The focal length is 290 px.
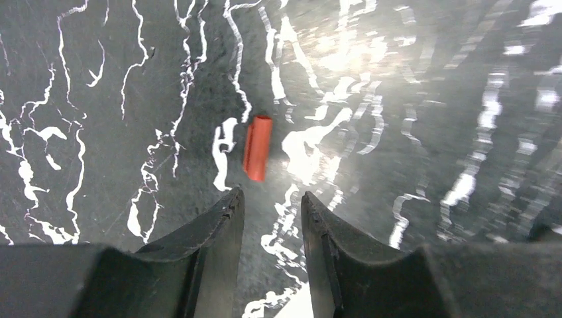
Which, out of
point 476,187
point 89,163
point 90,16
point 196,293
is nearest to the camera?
point 196,293

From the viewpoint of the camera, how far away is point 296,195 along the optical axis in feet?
0.673

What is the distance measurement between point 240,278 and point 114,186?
118 millimetres

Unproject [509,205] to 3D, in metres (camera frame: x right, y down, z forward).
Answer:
(0.182, 0.034, 0.220)

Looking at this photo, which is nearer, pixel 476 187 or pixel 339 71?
pixel 339 71

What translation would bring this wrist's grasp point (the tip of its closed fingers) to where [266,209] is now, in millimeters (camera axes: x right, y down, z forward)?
(-5, 16, 58)

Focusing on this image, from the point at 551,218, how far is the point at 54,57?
0.370 meters

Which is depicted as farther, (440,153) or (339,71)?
(440,153)

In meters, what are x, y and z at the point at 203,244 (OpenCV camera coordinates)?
(-0.020, 0.022, 0.077)

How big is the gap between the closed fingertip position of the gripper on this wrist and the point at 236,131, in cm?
5.7

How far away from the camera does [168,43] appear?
0.539 ft

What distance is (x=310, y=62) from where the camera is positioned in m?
0.173

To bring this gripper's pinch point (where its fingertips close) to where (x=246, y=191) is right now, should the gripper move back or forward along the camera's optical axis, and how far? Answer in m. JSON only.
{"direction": "forward", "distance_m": 0.052}

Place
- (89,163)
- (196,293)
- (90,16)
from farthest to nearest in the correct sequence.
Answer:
(89,163), (90,16), (196,293)

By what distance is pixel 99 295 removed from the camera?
34 millimetres

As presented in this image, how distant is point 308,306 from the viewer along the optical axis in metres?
0.243

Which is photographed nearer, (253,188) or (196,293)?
(196,293)

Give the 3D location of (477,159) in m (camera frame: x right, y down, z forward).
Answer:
(0.145, -0.002, 0.203)

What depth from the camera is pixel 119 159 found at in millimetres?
188

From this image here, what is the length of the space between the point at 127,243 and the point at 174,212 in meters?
0.046

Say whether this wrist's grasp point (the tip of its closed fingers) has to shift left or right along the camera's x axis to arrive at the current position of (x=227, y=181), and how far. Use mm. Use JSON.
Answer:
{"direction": "left", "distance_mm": 31}

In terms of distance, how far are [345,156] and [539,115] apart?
136mm

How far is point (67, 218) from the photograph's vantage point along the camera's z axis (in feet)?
0.660

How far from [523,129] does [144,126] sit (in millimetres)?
256

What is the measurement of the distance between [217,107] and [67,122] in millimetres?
94

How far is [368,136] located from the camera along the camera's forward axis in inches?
7.57

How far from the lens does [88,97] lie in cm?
17.2
